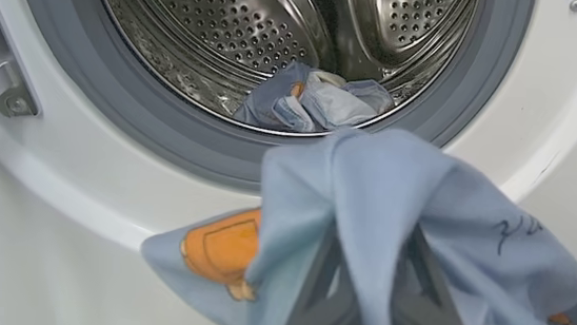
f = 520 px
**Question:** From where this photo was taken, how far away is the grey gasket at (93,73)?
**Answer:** 0.366 m

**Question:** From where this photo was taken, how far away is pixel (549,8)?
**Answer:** 0.321 m

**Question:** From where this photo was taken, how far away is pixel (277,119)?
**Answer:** 0.486 m

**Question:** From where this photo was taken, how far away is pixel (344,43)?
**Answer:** 0.678 m

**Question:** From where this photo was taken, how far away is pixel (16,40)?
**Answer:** 0.357 m

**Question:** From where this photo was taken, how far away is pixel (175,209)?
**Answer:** 0.433 m

